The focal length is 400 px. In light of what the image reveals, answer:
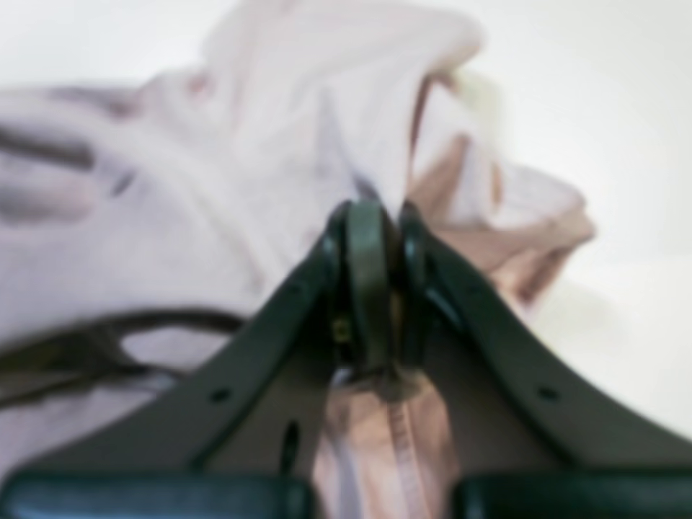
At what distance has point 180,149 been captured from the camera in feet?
0.513

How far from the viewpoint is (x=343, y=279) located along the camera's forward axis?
0.317 ft

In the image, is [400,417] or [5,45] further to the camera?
[5,45]

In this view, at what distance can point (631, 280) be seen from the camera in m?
0.157

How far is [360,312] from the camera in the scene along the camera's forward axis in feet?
0.312

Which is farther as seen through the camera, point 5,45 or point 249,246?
point 5,45

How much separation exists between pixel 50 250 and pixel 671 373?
24.4 cm

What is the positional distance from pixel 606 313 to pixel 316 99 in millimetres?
147

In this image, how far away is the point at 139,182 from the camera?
5.98 inches

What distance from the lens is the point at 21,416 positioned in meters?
0.145

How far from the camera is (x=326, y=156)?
0.145 m

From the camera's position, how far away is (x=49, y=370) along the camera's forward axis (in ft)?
0.482

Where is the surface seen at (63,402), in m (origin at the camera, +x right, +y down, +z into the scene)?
(-0.096, 0.049, 0.146)

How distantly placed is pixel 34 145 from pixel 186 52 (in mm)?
76

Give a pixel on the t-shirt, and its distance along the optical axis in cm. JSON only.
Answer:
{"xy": [143, 216], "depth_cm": 15.0}

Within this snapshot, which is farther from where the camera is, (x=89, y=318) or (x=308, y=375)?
(x=89, y=318)

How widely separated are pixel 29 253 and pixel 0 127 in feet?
0.165

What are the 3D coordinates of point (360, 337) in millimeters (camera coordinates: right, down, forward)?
(4, 19, 98)
